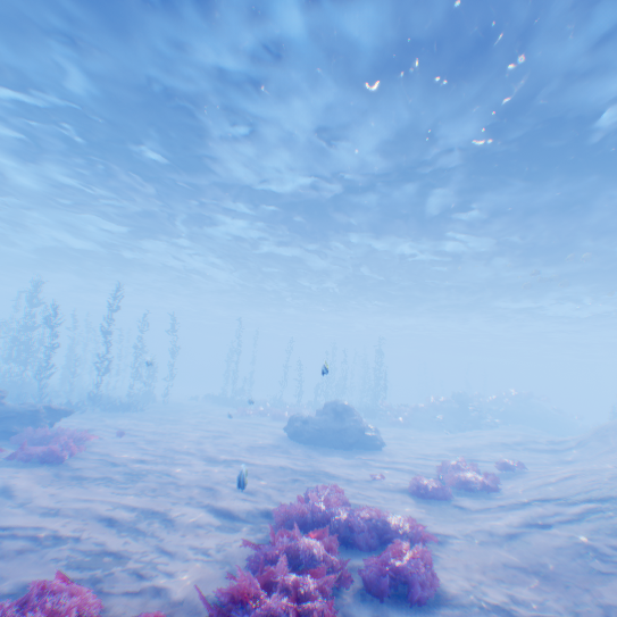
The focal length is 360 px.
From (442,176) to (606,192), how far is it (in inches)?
289

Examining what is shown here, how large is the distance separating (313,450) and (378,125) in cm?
1368

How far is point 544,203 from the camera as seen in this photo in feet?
58.2

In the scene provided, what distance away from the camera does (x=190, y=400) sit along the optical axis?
119ft

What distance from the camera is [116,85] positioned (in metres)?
13.5

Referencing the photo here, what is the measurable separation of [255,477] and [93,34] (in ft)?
46.9

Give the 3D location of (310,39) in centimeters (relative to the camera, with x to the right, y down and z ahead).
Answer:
(9, -768, 1083)

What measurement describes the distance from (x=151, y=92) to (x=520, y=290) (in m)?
30.6

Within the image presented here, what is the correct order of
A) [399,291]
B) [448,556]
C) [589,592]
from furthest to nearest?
1. [399,291]
2. [448,556]
3. [589,592]

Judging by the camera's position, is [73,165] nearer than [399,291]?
Yes

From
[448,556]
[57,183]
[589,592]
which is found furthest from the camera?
[57,183]

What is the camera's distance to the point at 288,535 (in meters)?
6.21

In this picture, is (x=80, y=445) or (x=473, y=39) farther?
(x=80, y=445)

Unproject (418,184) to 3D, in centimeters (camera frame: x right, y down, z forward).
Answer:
(523, -579, 1736)

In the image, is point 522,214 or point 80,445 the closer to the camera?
point 80,445

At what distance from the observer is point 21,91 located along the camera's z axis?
14371 mm

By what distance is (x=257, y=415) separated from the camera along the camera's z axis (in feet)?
92.3

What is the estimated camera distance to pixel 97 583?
4939 mm

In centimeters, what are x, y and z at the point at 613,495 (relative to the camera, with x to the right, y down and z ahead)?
(727, 449, 829)

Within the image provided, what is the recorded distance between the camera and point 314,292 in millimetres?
40005

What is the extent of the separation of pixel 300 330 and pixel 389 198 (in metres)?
52.8

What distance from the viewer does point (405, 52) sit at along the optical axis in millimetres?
10879

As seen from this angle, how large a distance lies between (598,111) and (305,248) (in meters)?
18.0
